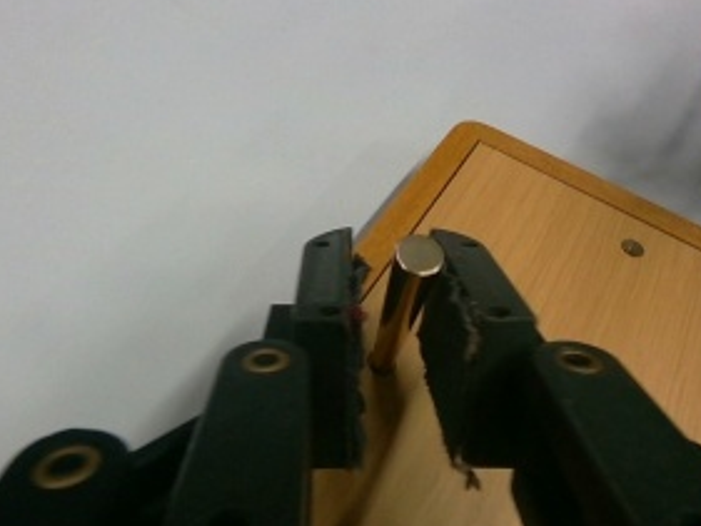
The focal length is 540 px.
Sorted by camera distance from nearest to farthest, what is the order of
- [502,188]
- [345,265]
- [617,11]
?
[345,265] → [502,188] → [617,11]

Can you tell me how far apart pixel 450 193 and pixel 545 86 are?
9.7cm

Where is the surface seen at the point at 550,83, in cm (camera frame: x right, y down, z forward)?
(7.9, -7.1, 21.5)

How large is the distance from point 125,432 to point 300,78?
0.137 meters

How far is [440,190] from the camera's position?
148 millimetres

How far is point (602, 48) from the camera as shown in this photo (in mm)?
233

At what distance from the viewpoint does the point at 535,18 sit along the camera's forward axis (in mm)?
241

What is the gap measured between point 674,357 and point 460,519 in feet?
0.215

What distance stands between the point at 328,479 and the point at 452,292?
0.047m

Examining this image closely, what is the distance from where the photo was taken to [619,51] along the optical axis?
0.233 metres

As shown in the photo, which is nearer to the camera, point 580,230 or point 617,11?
point 580,230

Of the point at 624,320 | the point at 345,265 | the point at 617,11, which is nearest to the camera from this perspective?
the point at 345,265

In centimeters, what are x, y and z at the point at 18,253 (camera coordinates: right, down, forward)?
(-9.2, -0.3, 14.7)

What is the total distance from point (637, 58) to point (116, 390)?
23.7 centimetres

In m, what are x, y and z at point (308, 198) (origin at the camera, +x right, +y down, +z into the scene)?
(-0.013, -0.020, 0.169)

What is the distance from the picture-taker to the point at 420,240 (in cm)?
9.4

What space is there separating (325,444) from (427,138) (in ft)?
0.460

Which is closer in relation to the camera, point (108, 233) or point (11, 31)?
point (108, 233)

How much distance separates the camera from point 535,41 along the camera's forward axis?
23.1 centimetres

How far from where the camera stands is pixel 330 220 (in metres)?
0.165

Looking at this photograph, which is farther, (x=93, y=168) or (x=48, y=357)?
(x=93, y=168)

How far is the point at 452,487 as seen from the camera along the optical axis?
0.105m

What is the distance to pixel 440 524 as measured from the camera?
100 mm
